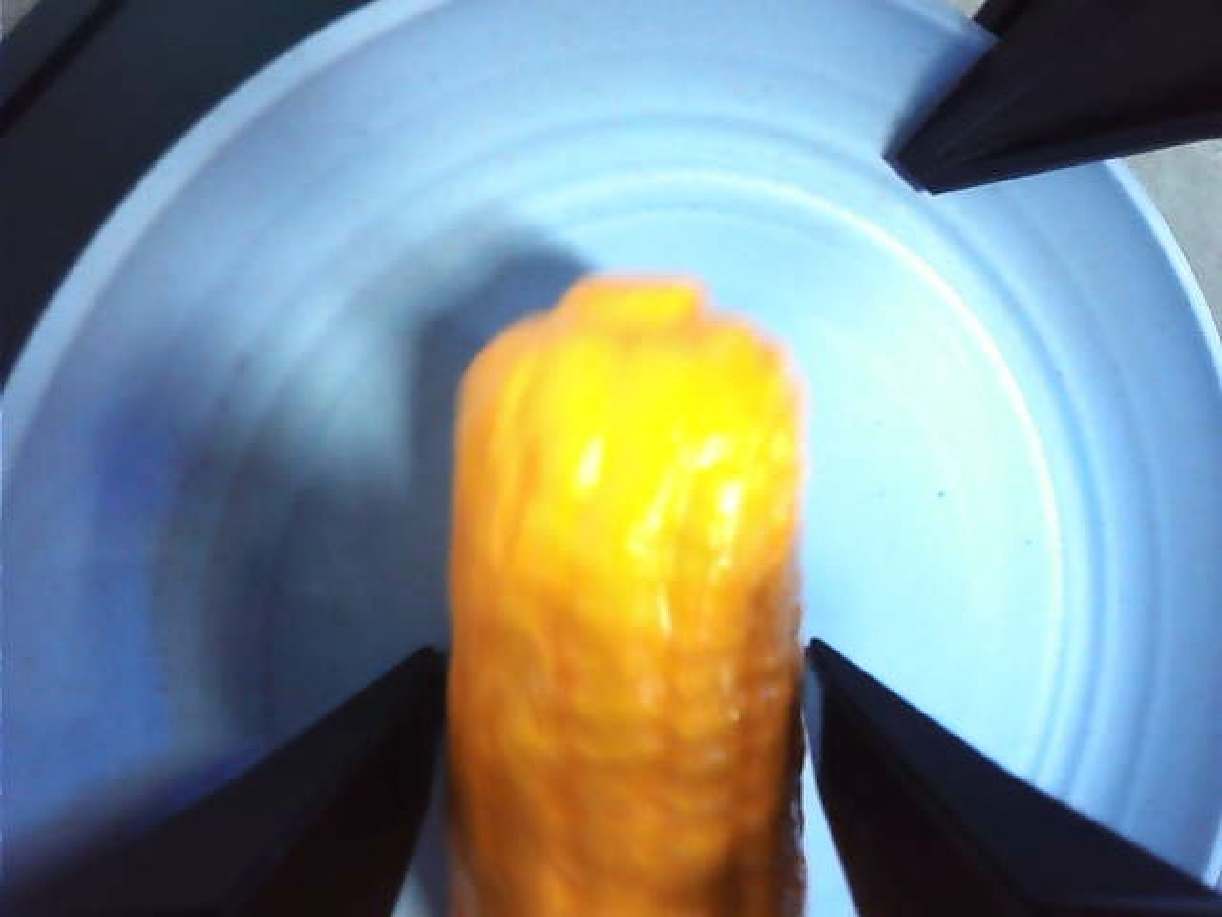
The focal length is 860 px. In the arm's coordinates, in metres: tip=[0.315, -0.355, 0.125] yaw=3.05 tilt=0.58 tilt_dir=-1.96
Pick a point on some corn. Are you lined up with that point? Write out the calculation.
Corn: pixel (621, 633)
Where the gripper would land: (632, 668)
Offset right in the picture ≈ -0.005 m
Offset up in the picture ≈ 0.005 m
Picture right, in the arm's axes = (cos(yaw), sin(yaw)) = (cos(3.05), sin(3.05)) = (-0.996, 0.091)
Picture up, in the arm's axes = (-sin(yaw), cos(yaw)) = (-0.091, -0.996)
Move = offset right × picture right + offset up × picture up = -0.005 × (-0.996, 0.091) + 0.005 × (-0.091, -0.996) = (0.005, -0.005) m
New position = tip + move = (0.315, -0.355) + (0.005, -0.005) = (0.320, -0.360) m
Distance to move = √(0.005² + (-0.005)²) = 0.007 m
Lined up (within 0.02 m)? 0.007 < 0.02, so yes
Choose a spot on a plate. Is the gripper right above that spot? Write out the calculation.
Plate: pixel (993, 480)
Where the gripper would land: (632, 668)
Offset right in the picture ≈ 0.080 m
Offset up in the picture ≈ 0.034 m
Picture right, in the arm's axes = (cos(yaw), sin(yaw)) = (cos(3.05), sin(3.05)) = (-0.996, 0.091)
Picture up, in the arm's axes = (-sin(yaw), cos(yaw)) = (-0.091, -0.996)
Move = offset right × picture right + offset up × picture up = 0.080 × (-0.996, 0.091) + 0.034 × (-0.091, -0.996) = (-0.083, -0.027) m
New position = tip + move = (0.315, -0.355) + (-0.083, -0.027) = (0.232, -0.382) m
Distance to move = √((-0.083)² + (-0.027)²) = 0.087 m
Lined up (within 0.02 m)? 0.087 ≥ 0.02, so no
